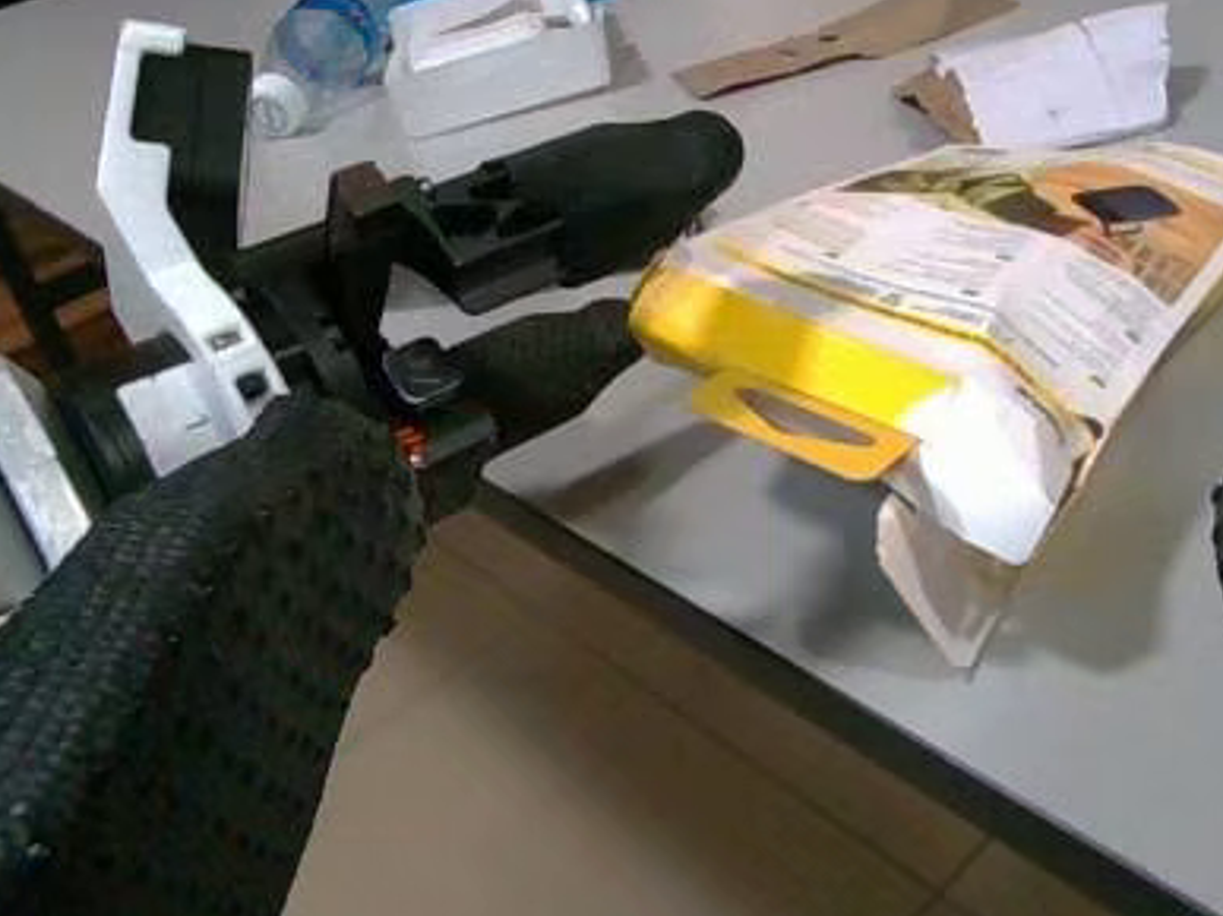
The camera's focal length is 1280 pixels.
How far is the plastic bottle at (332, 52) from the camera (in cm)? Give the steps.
Actual span ≈ 5.5 cm
Edge pixels: (289, 13), (369, 85)
Span in the image = √((369 - 289)² + (85 - 13)²) = 108 px
Distance from the camera = focal length × actual span / span in the image = 1280 × 5.5 / 108 = 65.2 cm
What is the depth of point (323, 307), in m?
0.26
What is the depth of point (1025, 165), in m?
0.35
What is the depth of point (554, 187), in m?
0.26
